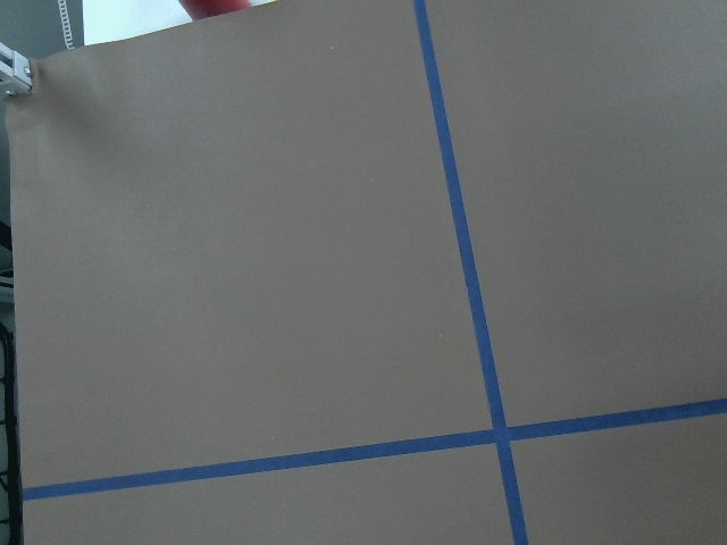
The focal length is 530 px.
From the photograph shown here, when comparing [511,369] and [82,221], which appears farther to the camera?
[82,221]

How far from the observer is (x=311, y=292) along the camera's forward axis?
42.8cm

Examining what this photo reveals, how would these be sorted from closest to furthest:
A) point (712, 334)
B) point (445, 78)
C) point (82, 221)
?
1. point (712, 334)
2. point (445, 78)
3. point (82, 221)

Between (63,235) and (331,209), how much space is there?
0.806 feet

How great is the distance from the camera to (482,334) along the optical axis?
0.404 m

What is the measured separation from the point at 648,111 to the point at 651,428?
0.241 meters

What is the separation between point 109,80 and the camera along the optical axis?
49.0 centimetres

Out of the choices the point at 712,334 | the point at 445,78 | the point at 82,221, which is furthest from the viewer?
the point at 82,221

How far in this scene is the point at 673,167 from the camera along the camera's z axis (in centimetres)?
40.1

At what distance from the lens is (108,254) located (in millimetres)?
461

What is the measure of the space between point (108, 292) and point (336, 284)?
0.201 meters

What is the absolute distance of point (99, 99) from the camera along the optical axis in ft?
1.602

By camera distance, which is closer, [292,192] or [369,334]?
[369,334]

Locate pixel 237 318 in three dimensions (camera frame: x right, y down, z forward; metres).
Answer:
(-0.103, 0.036, 0.435)

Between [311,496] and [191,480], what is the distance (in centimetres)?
9.9

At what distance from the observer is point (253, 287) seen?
0.436 metres

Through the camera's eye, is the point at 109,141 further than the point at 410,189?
Yes

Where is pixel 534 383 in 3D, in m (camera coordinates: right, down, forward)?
(0.127, 0.081, 0.393)

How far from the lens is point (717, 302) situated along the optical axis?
38.2 centimetres

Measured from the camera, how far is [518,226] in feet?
1.351

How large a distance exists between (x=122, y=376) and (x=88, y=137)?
0.725 ft

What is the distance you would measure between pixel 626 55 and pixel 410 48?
173mm

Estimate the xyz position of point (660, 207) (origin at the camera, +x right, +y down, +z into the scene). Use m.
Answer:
(0.225, -0.051, 0.398)
